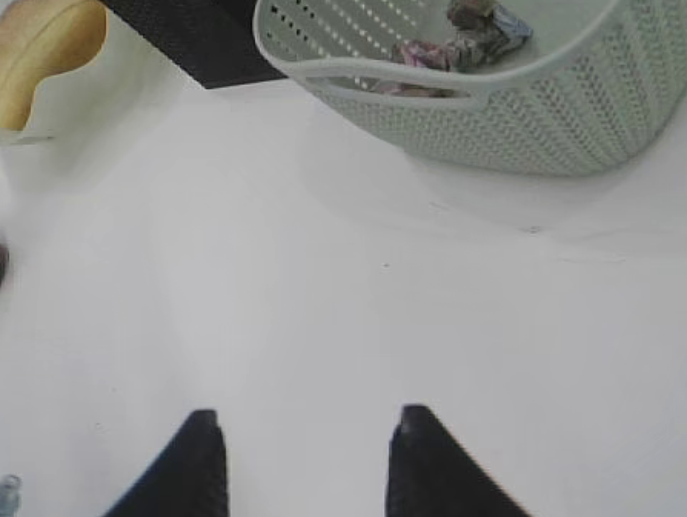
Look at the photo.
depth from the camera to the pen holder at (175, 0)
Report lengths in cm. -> 37.1 cm
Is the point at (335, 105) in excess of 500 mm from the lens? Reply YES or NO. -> NO
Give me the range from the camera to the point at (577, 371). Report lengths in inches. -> 10.6 in
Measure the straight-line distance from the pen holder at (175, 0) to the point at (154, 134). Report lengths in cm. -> 11.4 cm
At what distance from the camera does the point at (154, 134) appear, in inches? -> 18.4 in
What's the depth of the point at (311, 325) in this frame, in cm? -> 34.2 cm
